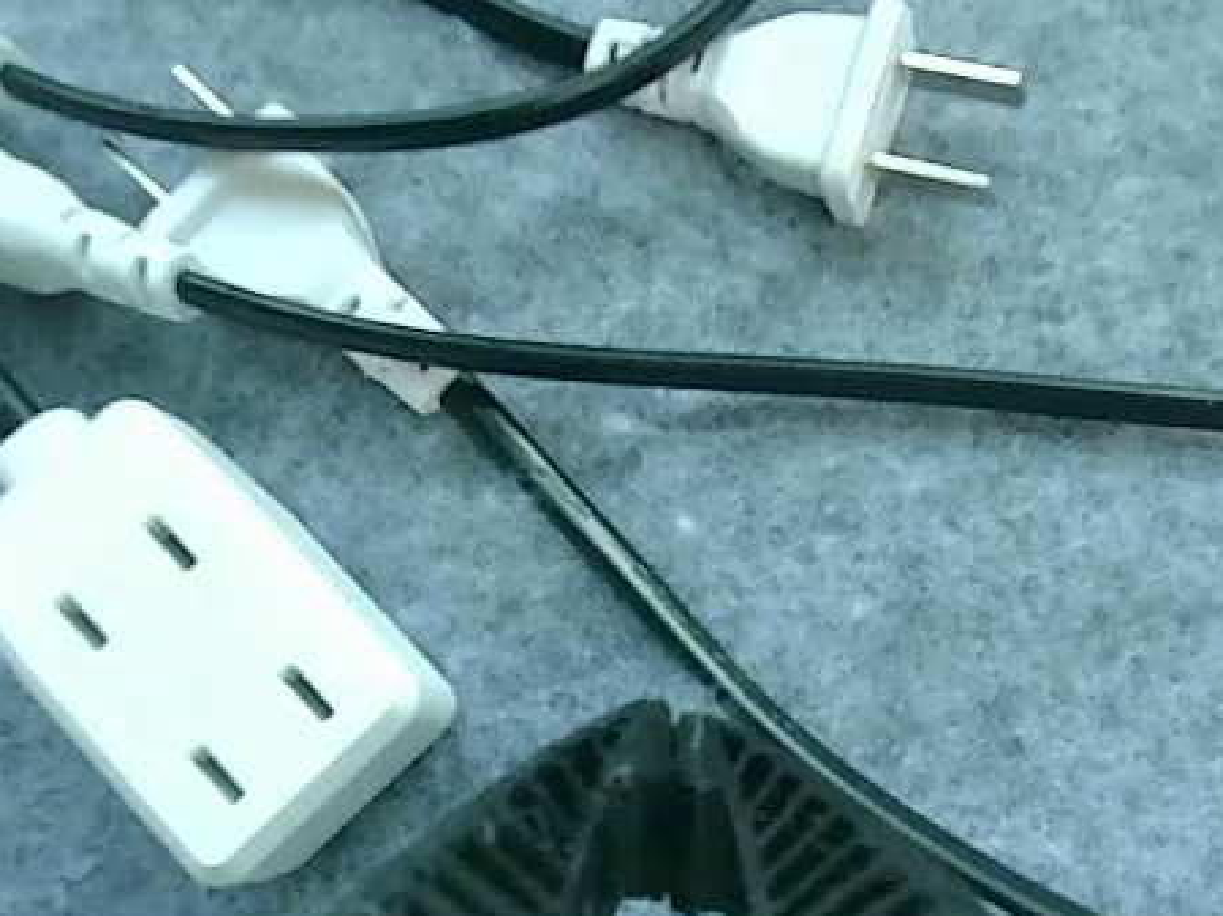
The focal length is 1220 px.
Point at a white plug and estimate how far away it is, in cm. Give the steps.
Position in the image: (803, 101)
Opposite edges: (785, 183), (885, 2)
Size in pixels = √((885 − 785)² + (183 − 2)²) = 207 px
Actual size ≈ 2.3 cm
Depth = focal length × actual size ÷ size in pixels = 1220 × 2.3 ÷ 207 = 13.6 cm
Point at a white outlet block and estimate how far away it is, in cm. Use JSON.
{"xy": [191, 648], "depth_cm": 12.5}
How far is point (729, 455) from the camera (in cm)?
14.2
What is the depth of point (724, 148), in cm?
14.7
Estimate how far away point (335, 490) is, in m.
0.14
